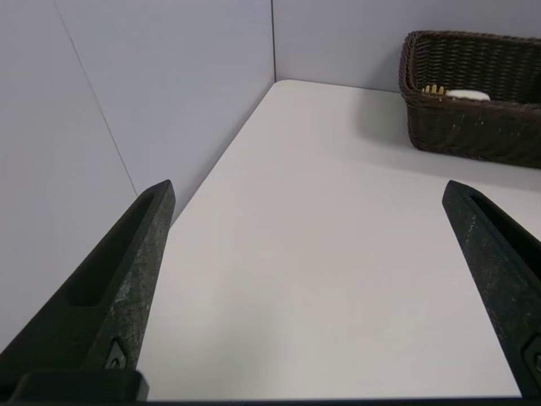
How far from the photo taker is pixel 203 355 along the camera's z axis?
31.7cm

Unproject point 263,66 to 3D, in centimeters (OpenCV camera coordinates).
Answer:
(-1.1, -23.3, 61.8)

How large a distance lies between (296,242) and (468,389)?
20.2 cm

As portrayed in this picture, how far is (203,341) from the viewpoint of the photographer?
1.071ft

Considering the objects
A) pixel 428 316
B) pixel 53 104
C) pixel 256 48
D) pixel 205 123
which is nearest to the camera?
pixel 53 104

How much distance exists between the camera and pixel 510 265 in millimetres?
84

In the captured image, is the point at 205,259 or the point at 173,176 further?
the point at 173,176

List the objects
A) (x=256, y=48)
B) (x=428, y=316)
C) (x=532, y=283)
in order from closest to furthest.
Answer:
1. (x=532, y=283)
2. (x=428, y=316)
3. (x=256, y=48)

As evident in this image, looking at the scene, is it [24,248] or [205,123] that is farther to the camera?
[205,123]

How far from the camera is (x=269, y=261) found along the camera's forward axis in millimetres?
382

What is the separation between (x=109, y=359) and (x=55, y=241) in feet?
0.908

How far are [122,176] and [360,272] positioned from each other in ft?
0.838

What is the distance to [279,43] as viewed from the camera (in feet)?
2.058

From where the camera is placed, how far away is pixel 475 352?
30.0cm

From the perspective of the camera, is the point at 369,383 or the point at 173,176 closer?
the point at 369,383

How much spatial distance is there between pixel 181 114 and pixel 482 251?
391 mm

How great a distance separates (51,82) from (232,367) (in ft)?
0.868

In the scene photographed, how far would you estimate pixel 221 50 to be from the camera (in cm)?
47.8

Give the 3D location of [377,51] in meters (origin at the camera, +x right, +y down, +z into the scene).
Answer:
(0.177, -0.250, 0.590)

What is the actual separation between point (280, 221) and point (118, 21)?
0.252 m

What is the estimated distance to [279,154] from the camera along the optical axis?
1.672 feet

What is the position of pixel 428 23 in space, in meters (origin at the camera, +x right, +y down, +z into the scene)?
(0.238, -0.271, 0.536)

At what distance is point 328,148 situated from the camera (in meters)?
0.512
